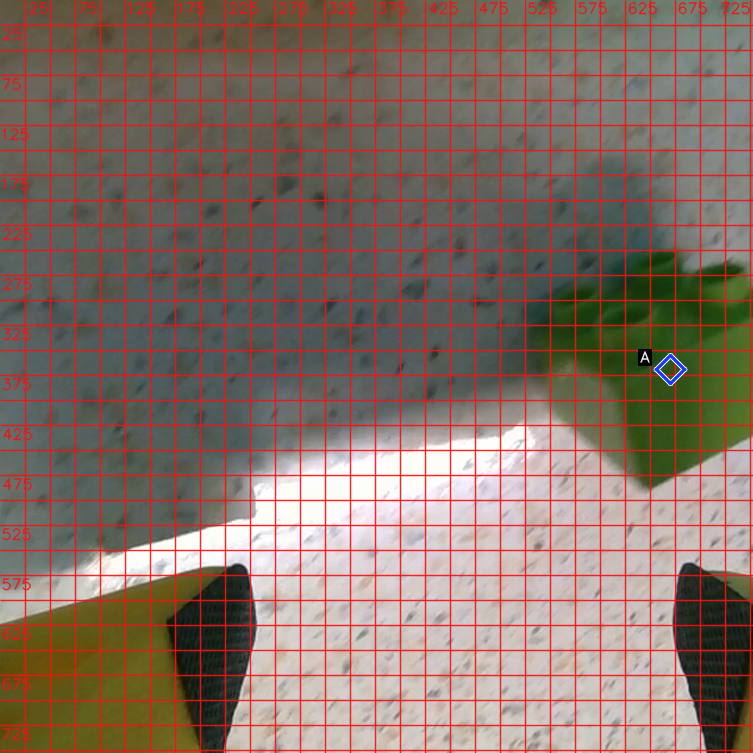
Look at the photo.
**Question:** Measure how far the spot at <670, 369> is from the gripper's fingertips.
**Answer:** 4.6 centimetres

